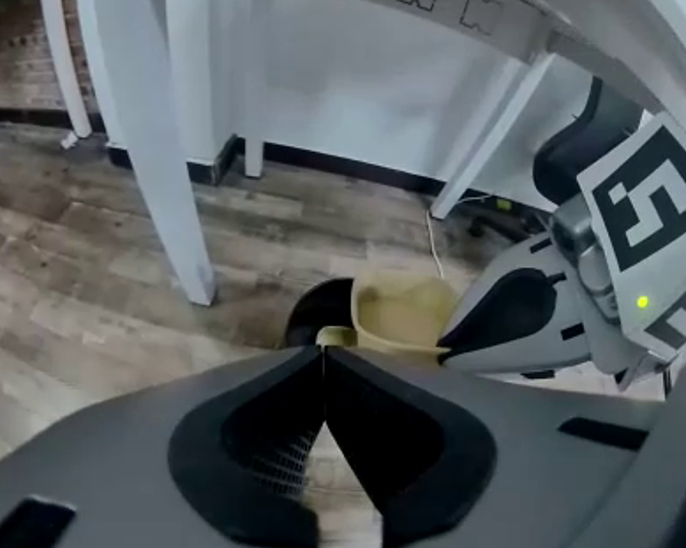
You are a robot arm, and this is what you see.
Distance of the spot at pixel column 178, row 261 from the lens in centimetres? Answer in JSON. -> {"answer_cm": 44.4}
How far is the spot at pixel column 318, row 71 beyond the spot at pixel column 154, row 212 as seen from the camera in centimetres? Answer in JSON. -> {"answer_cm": 33.2}
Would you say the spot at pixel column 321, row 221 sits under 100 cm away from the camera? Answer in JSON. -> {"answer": true}
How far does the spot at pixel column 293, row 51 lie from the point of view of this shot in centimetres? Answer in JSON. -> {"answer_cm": 60.6}
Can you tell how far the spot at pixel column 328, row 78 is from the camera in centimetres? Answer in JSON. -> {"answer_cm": 68.5}
